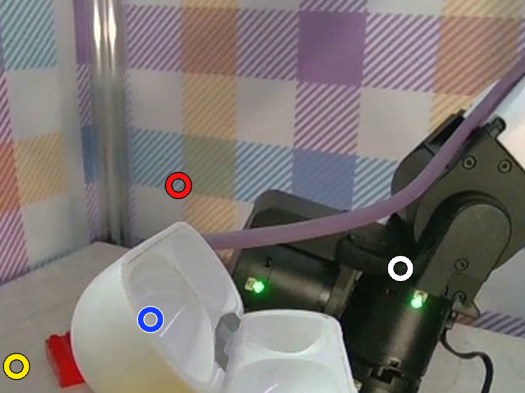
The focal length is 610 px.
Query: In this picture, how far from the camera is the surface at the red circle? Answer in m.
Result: 0.919
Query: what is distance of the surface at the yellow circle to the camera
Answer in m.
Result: 0.583
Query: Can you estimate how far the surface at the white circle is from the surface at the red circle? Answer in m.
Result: 0.651
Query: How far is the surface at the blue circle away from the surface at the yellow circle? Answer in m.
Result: 0.576
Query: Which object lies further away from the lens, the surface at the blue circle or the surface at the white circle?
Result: surface at the white circle
